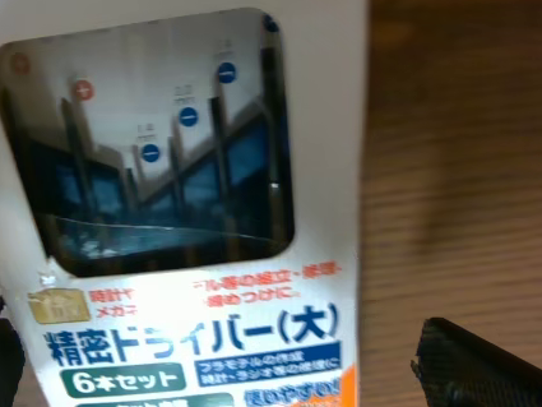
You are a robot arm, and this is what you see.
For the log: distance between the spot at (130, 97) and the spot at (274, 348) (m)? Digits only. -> 0.062
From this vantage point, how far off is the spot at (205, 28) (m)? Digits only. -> 0.080
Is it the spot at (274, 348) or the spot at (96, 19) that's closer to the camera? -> spot at (96, 19)
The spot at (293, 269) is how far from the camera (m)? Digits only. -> 0.084
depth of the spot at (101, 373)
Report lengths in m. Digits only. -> 0.090
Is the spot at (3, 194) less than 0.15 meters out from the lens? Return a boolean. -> true
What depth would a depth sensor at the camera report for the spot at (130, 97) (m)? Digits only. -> 0.082
